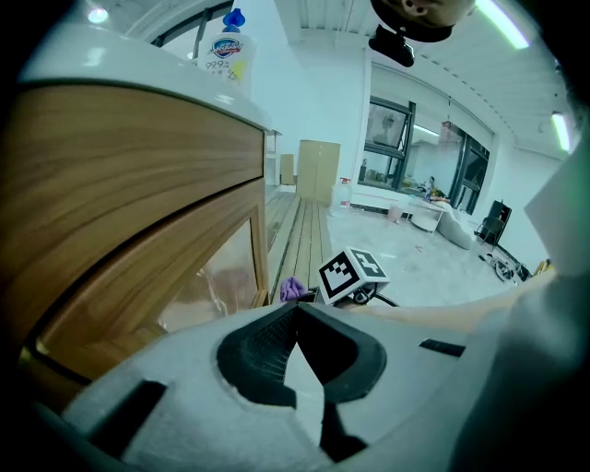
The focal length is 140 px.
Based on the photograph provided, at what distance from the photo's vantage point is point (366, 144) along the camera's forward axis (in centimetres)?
192.6

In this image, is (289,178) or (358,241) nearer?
(358,241)

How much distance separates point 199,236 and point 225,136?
92 millimetres

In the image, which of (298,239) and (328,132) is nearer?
(298,239)

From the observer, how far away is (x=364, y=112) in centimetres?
154.4

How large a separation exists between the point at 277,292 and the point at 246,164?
0.651 meters

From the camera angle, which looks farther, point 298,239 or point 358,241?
point 358,241

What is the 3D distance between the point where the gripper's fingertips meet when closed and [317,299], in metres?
0.098

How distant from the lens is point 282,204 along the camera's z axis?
1.589m

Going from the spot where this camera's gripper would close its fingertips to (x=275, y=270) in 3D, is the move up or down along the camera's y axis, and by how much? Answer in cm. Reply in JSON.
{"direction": "down", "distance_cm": 14.1}

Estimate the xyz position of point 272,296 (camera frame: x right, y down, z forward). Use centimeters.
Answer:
(-10.3, 31.5, 63.6)

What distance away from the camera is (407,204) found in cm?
203.4

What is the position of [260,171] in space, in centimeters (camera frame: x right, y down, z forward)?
(-5.3, -9.6, 21.0)

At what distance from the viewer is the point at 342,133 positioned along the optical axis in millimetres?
1750

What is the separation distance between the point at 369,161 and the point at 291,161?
1.355 meters

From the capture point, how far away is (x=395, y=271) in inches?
39.45

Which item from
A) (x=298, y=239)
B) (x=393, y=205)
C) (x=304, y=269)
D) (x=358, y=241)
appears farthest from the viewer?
(x=393, y=205)

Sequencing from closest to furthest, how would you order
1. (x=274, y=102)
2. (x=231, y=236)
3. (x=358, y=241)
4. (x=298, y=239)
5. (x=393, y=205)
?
(x=231, y=236)
(x=298, y=239)
(x=358, y=241)
(x=274, y=102)
(x=393, y=205)

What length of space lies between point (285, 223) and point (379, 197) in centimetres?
185.8

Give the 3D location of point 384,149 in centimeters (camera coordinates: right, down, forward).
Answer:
(156.9, -141.5, 193.6)

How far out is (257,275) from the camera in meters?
0.273

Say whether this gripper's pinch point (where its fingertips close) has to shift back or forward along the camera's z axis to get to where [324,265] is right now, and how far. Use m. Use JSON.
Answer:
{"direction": "forward", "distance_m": 0.100}

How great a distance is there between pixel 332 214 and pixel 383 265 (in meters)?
0.993

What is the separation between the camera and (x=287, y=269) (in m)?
0.828

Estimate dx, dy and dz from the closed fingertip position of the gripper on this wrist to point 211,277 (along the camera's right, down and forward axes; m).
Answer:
(-0.095, -0.004, 0.022)

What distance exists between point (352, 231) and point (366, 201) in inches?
39.22

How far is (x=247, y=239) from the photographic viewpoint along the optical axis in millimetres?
215
